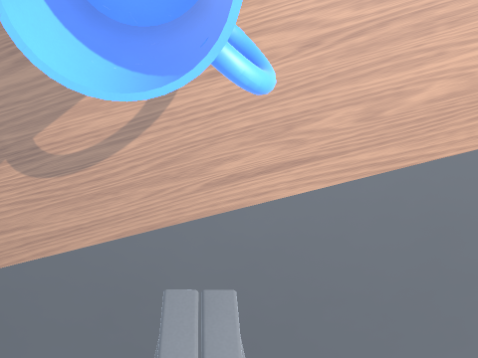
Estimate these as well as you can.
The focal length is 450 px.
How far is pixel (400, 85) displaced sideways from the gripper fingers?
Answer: Right: 0.113 meters
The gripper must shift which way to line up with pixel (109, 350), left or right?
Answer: Left
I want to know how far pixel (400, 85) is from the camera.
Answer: Approximately 0.253 meters
